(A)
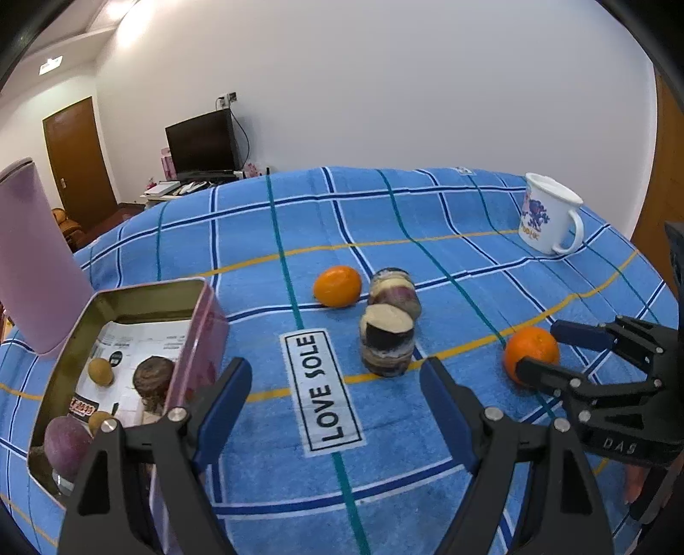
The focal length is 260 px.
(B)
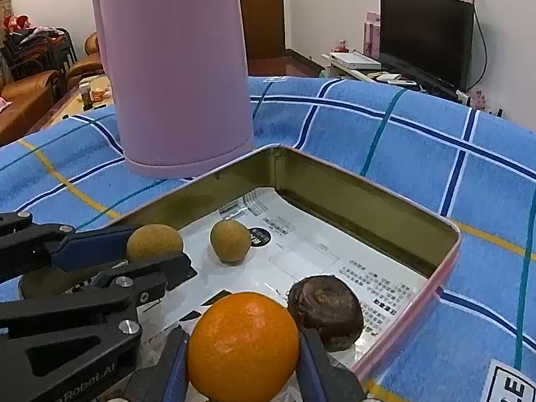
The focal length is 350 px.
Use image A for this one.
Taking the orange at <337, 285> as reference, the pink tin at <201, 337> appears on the left side in the photo.
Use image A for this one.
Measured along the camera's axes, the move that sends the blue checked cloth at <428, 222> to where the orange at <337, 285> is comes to 4.8 inches to the left, 3.5 inches down and 4.5 inches back.
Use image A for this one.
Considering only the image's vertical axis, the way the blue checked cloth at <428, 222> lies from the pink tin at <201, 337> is up.
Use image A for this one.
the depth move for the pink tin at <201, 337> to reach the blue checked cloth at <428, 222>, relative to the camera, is farther
